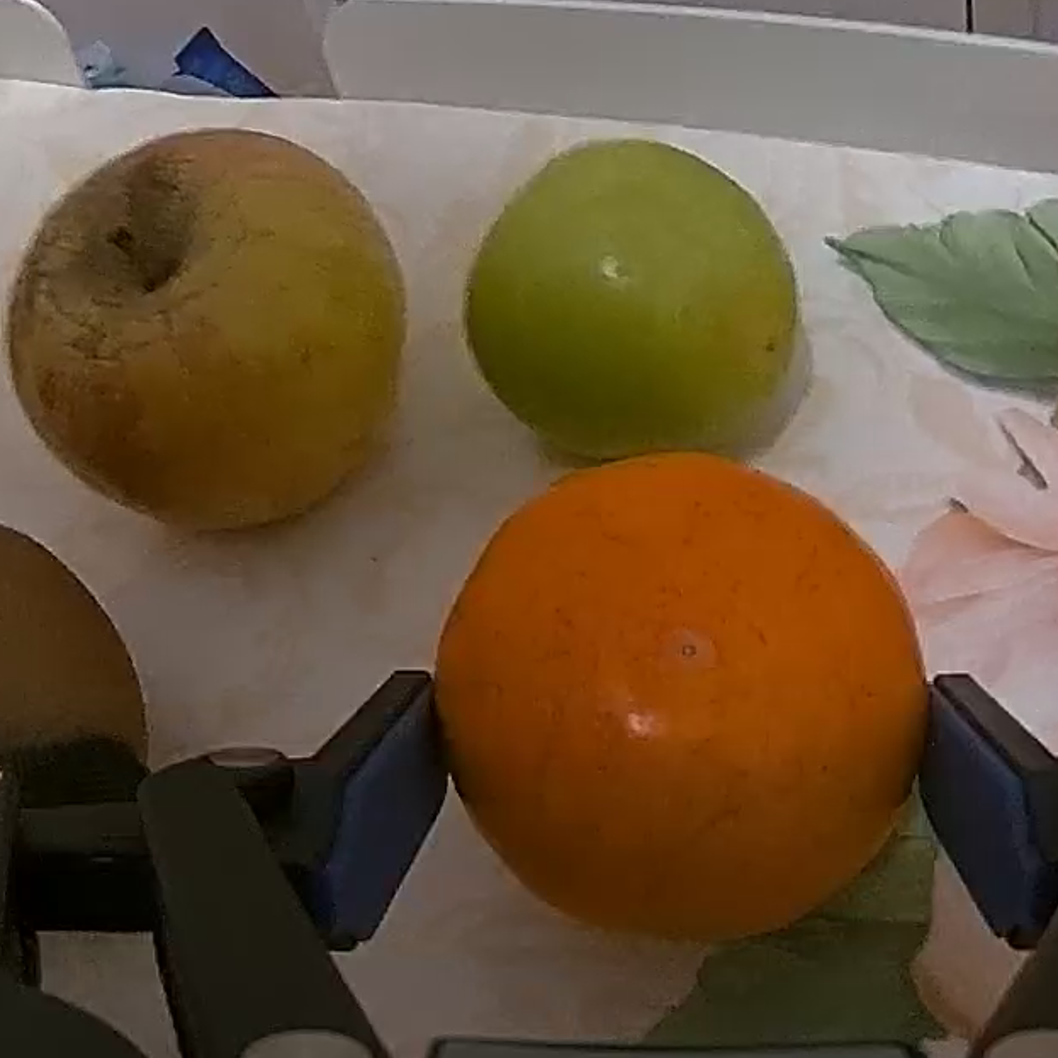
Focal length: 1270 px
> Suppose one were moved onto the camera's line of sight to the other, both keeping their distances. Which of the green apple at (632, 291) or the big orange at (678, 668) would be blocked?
the green apple
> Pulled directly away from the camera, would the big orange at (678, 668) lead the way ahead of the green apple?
no
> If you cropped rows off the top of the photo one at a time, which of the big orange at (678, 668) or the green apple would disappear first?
the green apple
